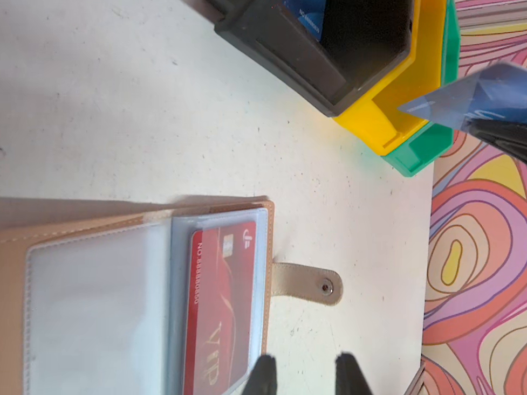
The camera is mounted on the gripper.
If you covered the left half of this photo with your hand, would most of the blue card at (525,100) still be visible?
yes
If the image were cropped to keep only x >= width / 2, would the blue card at (525,100) be cut out?
no
